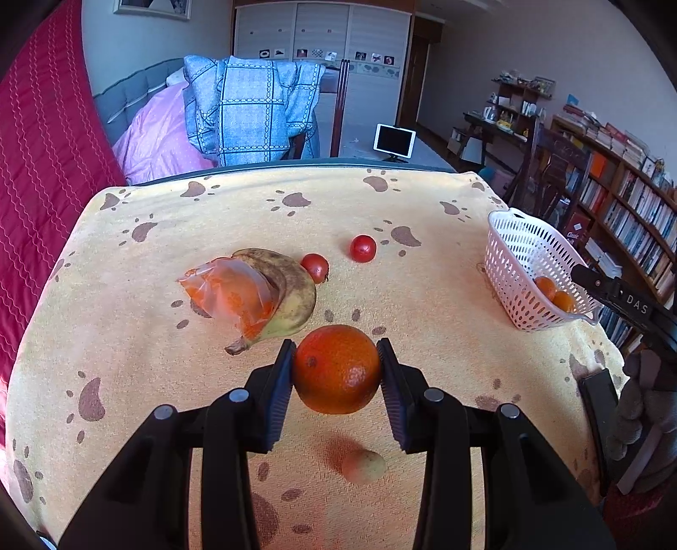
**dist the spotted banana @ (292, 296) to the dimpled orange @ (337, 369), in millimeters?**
About 115 millimeters, straight-line.

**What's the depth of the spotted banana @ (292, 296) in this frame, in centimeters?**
Its depth is about 20.4 centimeters.

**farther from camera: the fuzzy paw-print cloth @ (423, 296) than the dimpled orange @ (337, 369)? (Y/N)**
Y.

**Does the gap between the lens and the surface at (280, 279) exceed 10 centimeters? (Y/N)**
Y.

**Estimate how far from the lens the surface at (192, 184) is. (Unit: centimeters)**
I'd estimate 36.7 centimeters.

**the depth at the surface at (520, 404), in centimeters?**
Looks like 18.0 centimeters.

